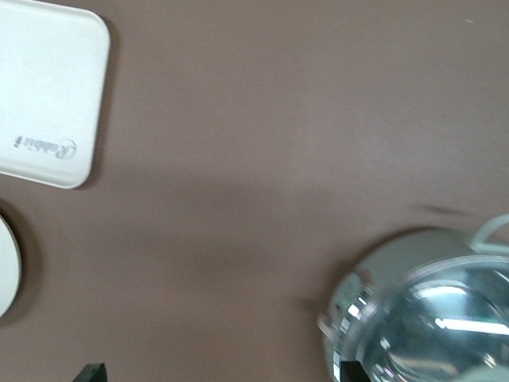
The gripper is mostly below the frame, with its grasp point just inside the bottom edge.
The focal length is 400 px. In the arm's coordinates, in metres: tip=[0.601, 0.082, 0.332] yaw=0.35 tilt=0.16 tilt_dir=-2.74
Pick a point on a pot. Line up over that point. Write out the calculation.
Pot: at (456, 321)
Where the gripper would land: (283, 239)
Error right in the picture: about 0.193 m
Error up in the picture: about -0.083 m
Picture right, in the arm's axes = (cos(yaw), sin(yaw)) = (cos(0.35), sin(0.35)) = (0.939, 0.343)
Picture up, in the arm's axes = (-sin(yaw), cos(yaw)) = (-0.343, 0.939)
Move = error right * picture right + error up * picture up = 0.193 * (0.939, 0.343) + (-0.083) * (-0.343, 0.939) = (0.210, -0.012) m
Goal = tip + move = (0.601, 0.082) + (0.210, -0.012) = (0.811, 0.070) m
Distance to move = sqrt(0.210^2 + (-0.012)^2) = 0.210 m
Lined up before moving (within 0.02 m)? 0.210 >= 0.02, so no
